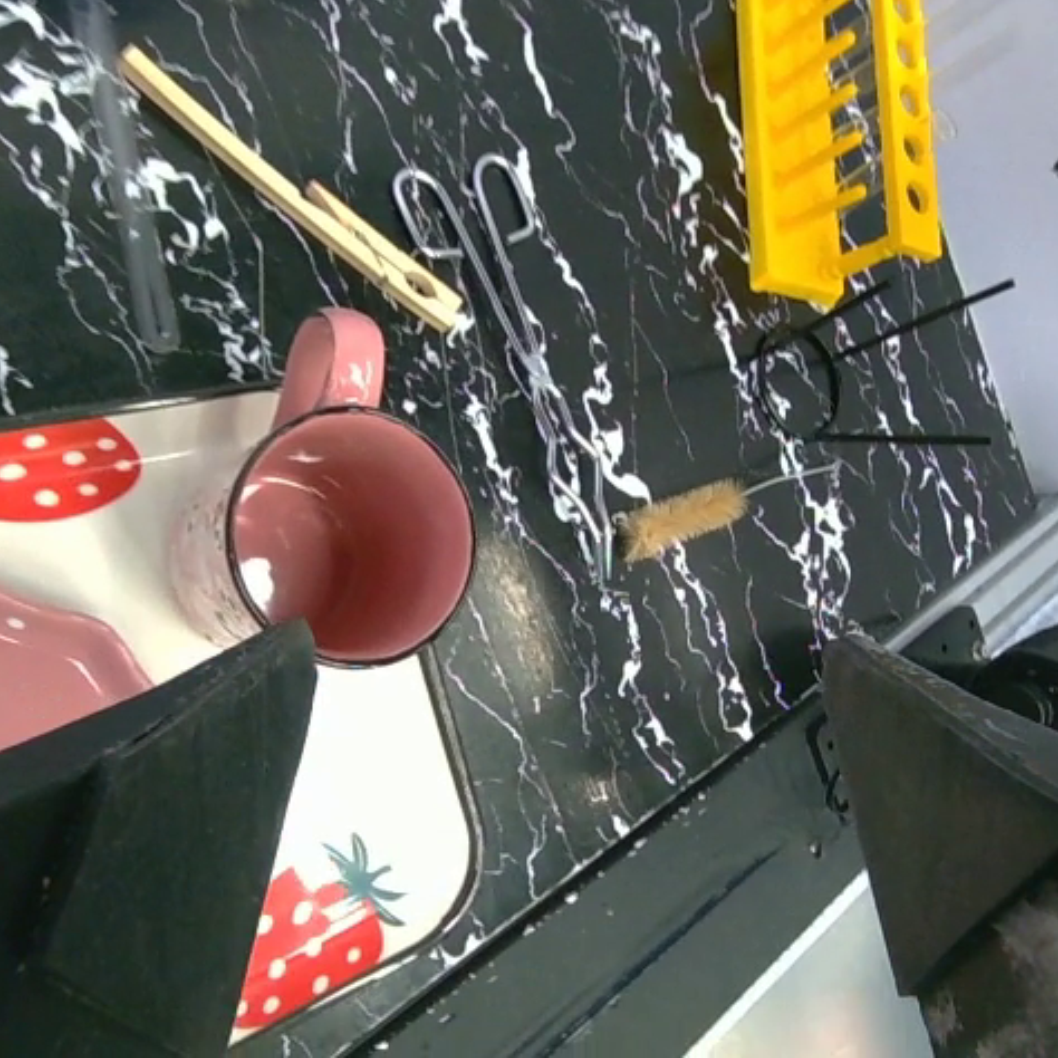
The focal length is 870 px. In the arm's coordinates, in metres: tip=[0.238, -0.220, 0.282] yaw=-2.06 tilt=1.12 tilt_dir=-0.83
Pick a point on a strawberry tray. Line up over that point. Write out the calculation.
Strawberry tray: pixel (47, 512)
Spot straight below the gripper: (221, 648)
Offset right in the picture ~ -0.069 m
Offset up in the picture ~ 0.051 m
Picture right, in the arm's axes = (cos(yaw), sin(yaw)) = (cos(-2.06), sin(-2.06)) = (-0.470, -0.883)
Picture up, in the arm's axes = (-sin(yaw), cos(yaw)) = (0.883, -0.470)
Move = offset right * picture right + offset up * picture up = -0.069 * (-0.470, -0.883) + 0.051 * (0.883, -0.470) = (0.077, 0.037) m
Goal = tip + move = (0.238, -0.220) + (0.077, 0.037) = (0.315, -0.183) m
Distance to move = sqrt(0.077**2 + 0.037**2) = 0.085 m
Lined up already (within 0.02 m)? 0.085 >= 0.02, so no
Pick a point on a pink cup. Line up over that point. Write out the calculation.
Pink cup: pixel (340, 527)
Spot straight below the gripper: (221, 648)
Offset right in the picture ~ 0.043 m
Offset up in the picture ~ 0.053 m
Picture right, in the arm's axes = (cos(yaw), sin(yaw)) = (cos(-2.06), sin(-2.06)) = (-0.470, -0.883)
Picture up, in the arm's axes = (-sin(yaw), cos(yaw)) = (0.883, -0.470)
Move = offset right * picture right + offset up * picture up = 0.043 * (-0.470, -0.883) + 0.053 * (0.883, -0.470) = (0.027, -0.063) m
Goal = tip + move = (0.238, -0.220) + (0.027, -0.063) = (0.265, -0.283) m
Distance to move = sqrt(0.027**2 + (-0.063)**2) = 0.069 m
Lined up already (within 0.02 m)? 0.069 >= 0.02, so no
